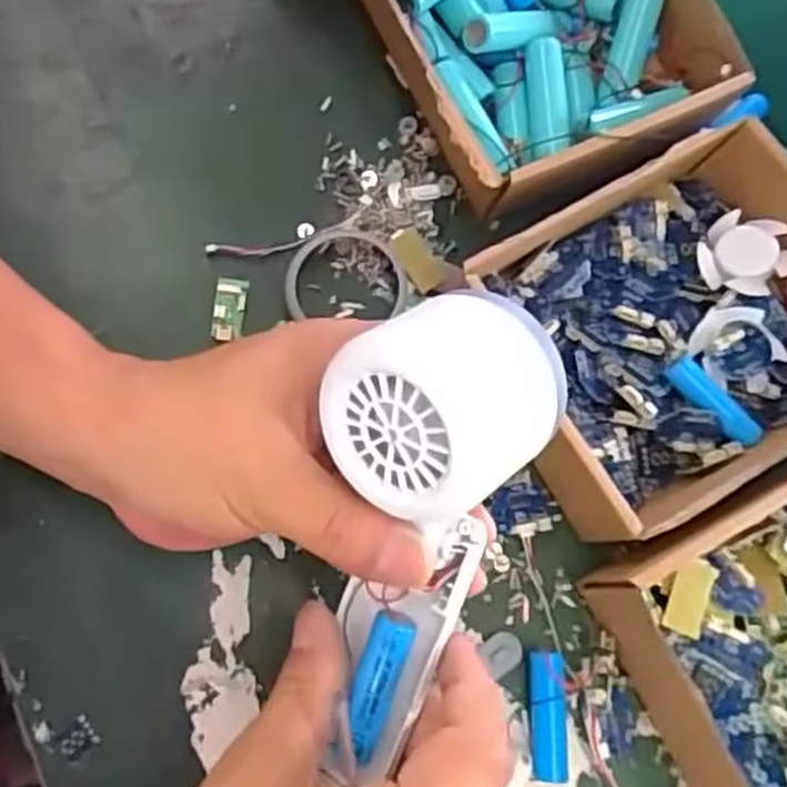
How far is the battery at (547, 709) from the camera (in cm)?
36.0
